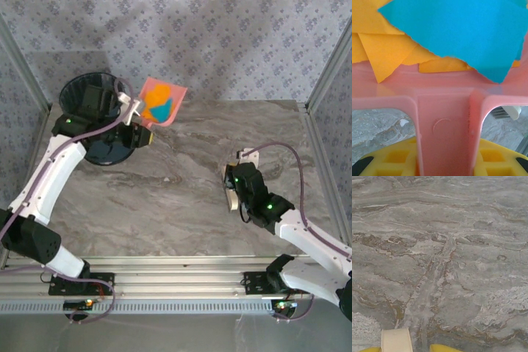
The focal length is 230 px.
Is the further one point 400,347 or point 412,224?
point 412,224

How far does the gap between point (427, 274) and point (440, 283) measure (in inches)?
0.97

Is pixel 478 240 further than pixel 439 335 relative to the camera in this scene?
Yes

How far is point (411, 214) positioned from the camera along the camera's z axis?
0.440 metres

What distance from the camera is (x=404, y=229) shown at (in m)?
0.415

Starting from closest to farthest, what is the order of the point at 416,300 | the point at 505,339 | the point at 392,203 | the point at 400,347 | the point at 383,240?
the point at 400,347, the point at 505,339, the point at 416,300, the point at 383,240, the point at 392,203

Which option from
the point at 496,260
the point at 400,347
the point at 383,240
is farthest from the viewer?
the point at 383,240

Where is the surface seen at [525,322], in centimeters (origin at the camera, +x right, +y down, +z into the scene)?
(10.6, 7.4, 30.8)

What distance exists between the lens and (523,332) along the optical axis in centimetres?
29.9

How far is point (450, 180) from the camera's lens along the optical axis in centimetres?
50.8

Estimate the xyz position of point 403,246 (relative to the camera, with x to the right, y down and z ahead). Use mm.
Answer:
(-63, -30, 389)

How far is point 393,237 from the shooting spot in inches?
15.79

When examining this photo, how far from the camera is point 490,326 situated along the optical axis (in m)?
0.303

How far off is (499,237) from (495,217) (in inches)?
2.06

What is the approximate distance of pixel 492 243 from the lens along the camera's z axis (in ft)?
1.293

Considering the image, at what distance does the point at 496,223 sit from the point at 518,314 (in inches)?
6.80

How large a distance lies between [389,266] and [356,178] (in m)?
0.285

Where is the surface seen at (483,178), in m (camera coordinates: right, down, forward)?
(0.089, -0.180, 0.510)

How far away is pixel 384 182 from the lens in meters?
0.510

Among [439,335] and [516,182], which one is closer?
[439,335]

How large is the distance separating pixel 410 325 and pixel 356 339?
7.3cm

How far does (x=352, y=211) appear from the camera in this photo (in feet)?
1.471

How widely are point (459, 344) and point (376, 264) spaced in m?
0.177
